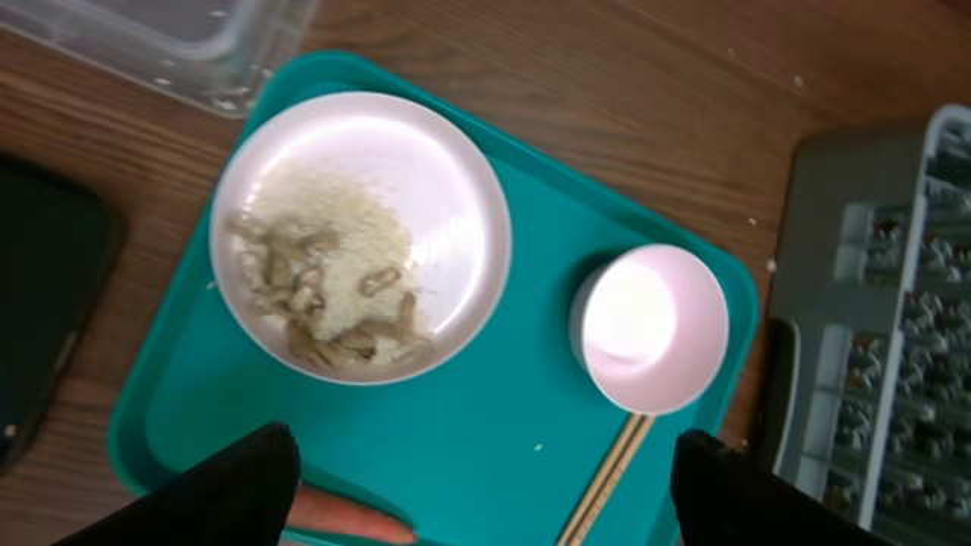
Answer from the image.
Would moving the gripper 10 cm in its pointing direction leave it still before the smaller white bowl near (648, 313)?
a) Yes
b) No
a
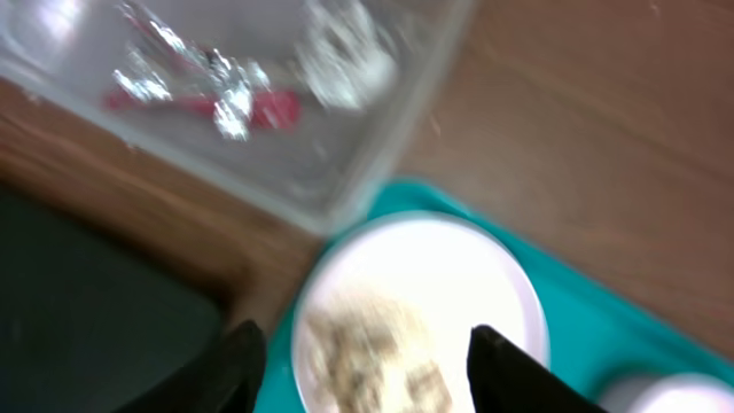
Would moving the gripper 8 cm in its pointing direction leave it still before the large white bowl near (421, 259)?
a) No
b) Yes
b
